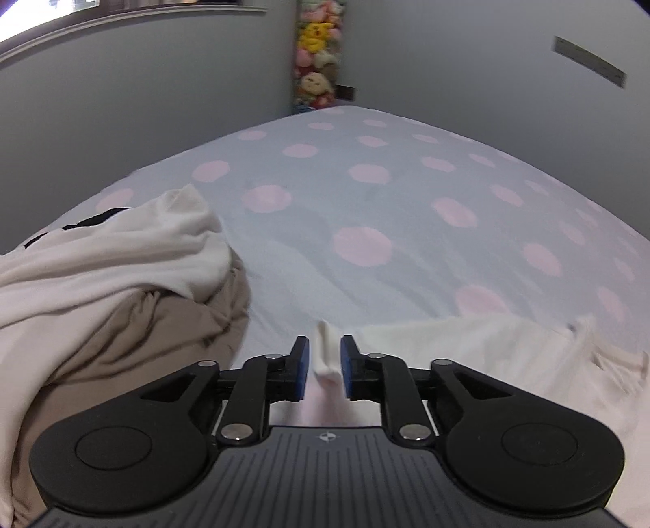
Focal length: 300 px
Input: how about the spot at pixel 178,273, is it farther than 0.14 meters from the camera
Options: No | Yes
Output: Yes
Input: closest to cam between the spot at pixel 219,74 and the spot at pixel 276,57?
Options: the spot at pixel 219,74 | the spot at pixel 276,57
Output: the spot at pixel 219,74
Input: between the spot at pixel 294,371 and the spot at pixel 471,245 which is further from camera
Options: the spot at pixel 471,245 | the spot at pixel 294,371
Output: the spot at pixel 471,245
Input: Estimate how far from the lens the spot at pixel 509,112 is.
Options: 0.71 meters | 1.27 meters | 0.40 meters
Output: 1.27 meters
